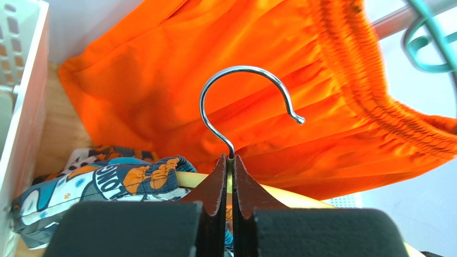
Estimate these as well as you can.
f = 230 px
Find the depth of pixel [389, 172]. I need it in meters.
Approximately 0.315 meters.
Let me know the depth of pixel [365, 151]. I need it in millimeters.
Approximately 310 millimeters.
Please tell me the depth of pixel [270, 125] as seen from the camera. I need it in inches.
Approximately 12.9 inches.
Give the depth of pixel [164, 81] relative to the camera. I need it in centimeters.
Approximately 34.4 centimeters.
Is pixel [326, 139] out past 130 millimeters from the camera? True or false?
True.
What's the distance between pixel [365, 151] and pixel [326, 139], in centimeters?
Approximately 5.2 centimeters.
